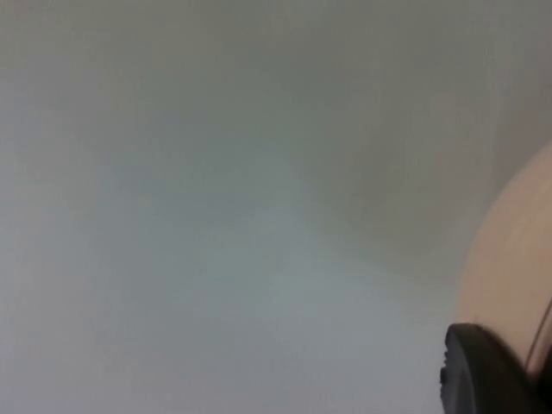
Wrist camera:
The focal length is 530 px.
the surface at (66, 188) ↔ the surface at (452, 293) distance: 16 centimeters
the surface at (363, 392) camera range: 24 centimeters
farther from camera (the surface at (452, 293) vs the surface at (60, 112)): The surface at (452, 293)
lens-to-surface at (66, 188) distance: 20 centimeters
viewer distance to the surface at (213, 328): 22 centimeters
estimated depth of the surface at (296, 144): 21 centimeters
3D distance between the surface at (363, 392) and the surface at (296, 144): 12 centimeters
